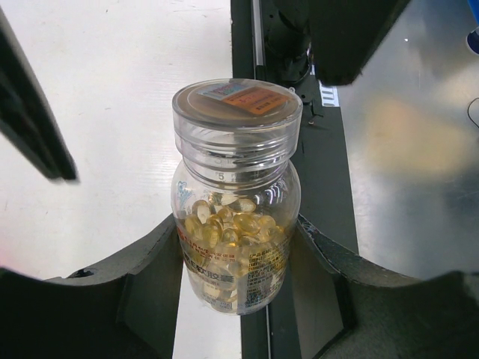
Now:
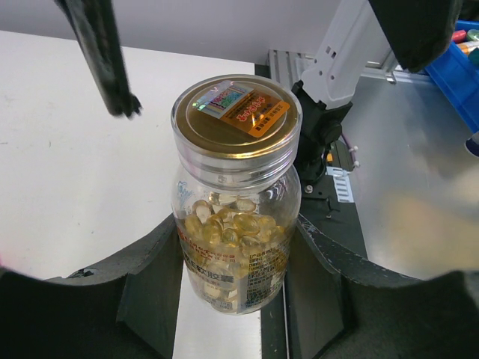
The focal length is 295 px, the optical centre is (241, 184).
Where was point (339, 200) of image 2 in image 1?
[323, 104]
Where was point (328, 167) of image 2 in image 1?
[313, 67]
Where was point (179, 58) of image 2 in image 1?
out of view
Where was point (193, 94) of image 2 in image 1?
moved
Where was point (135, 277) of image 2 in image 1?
on the gripper
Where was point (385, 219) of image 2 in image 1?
[370, 125]
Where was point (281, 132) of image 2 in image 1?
moved
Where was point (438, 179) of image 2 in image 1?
[431, 79]
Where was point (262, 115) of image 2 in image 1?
moved
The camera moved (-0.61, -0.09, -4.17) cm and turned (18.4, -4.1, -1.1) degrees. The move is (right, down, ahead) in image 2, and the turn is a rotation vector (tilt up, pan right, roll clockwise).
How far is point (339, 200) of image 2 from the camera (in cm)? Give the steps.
In image 1: (323, 104)
Lens distortion: small
Without the rotation = (323, 104) rotated by (-18.4, 4.1, 1.1) degrees = (344, 202)
Parallax in x = 344 - 339 = 5 px, too small to triangulate
Depth by eye ≈ 49.2 cm
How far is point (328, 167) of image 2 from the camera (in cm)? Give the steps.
In image 1: (313, 67)
Lens distortion: small
Without the rotation = (313, 67) rotated by (-18.4, 4.1, 1.1) degrees = (331, 168)
Parallax in x = 331 - 328 = 3 px, too small to triangulate
Depth by eye ≈ 52.9 cm
